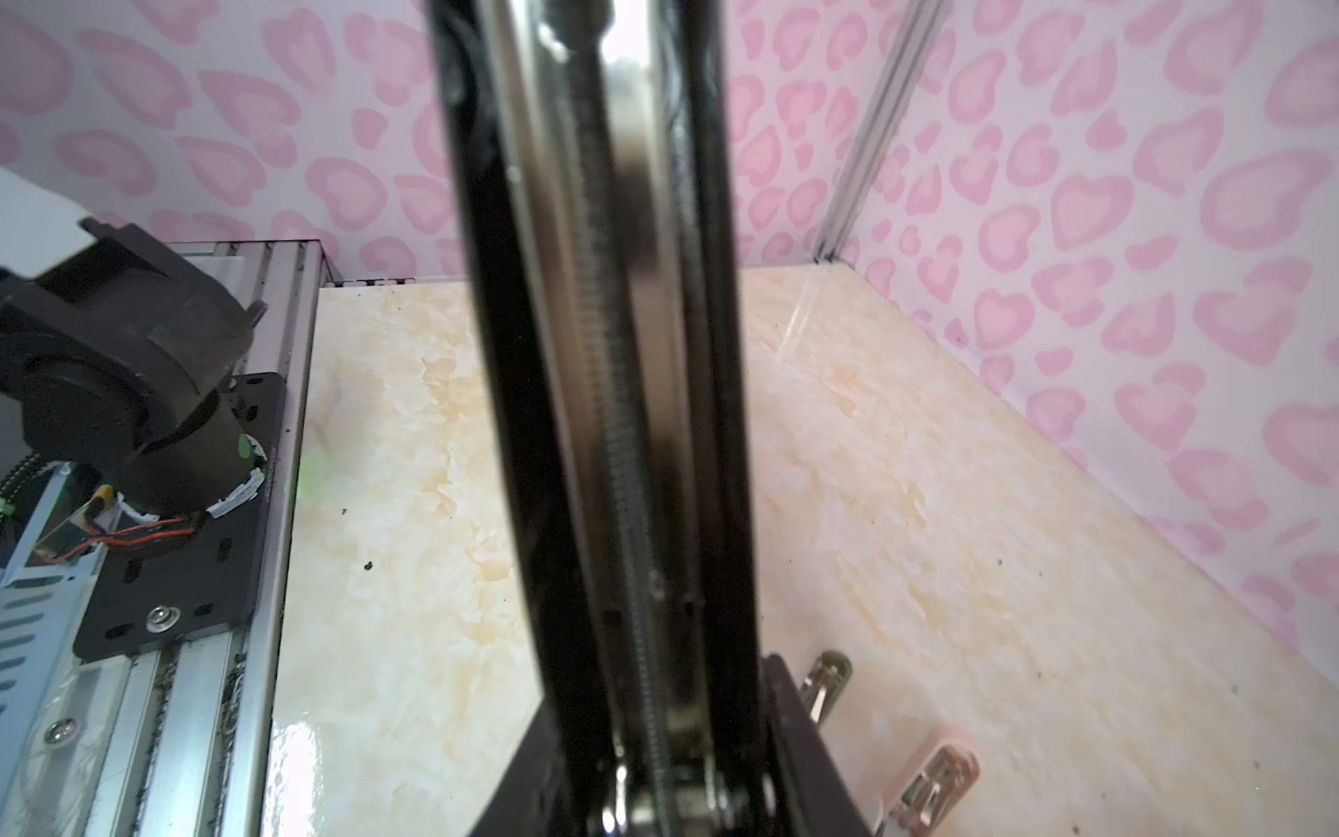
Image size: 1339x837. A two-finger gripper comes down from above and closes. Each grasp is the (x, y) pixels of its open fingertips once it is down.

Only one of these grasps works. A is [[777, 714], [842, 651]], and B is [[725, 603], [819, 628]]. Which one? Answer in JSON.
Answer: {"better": "A", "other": "misses"}

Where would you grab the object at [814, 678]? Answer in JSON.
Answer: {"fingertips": [[784, 654], [852, 727]]}

